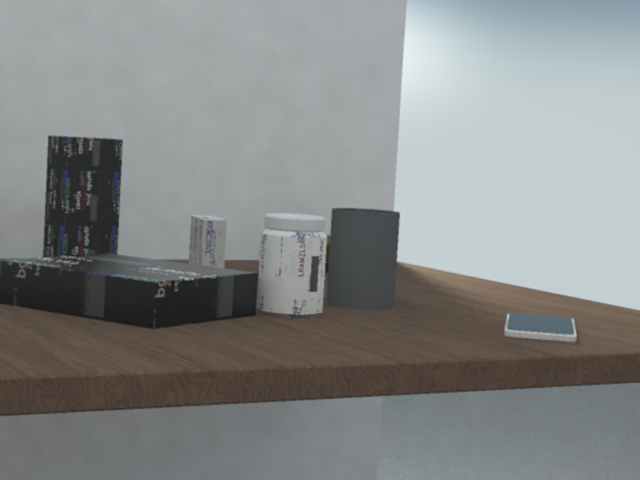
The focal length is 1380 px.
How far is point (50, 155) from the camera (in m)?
1.707
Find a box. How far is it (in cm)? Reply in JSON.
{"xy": [128, 289], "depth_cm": 132.8}
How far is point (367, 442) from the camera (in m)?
2.232
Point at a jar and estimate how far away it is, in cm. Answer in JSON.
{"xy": [291, 266], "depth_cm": 143.1}
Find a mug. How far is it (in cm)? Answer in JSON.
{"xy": [363, 258], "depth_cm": 154.9}
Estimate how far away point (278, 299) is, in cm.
143.6
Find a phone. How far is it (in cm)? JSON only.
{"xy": [540, 327], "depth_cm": 142.8}
